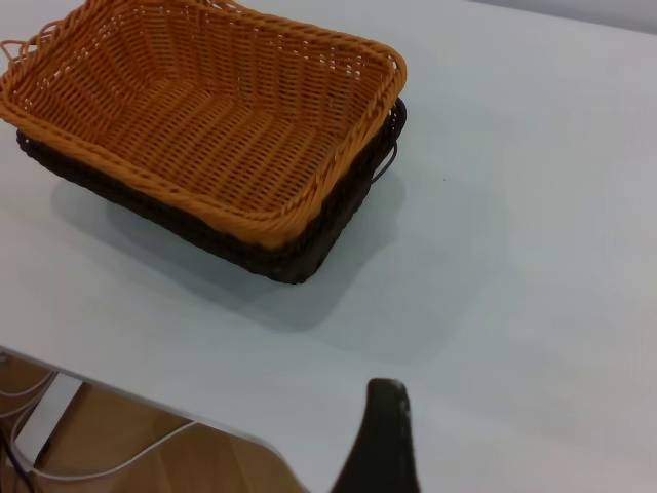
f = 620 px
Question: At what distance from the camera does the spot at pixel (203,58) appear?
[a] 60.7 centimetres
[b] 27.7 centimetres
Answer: a

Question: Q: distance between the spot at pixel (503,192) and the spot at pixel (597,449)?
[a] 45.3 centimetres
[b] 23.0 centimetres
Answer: b

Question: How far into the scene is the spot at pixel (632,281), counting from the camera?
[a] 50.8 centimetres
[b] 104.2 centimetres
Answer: a

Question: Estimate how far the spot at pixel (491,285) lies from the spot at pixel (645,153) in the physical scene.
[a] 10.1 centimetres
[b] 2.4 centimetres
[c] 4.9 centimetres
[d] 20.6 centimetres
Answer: d

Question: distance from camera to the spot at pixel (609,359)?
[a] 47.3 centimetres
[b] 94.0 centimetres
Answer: a

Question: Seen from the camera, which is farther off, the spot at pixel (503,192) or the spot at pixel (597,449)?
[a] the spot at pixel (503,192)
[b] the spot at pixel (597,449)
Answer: a

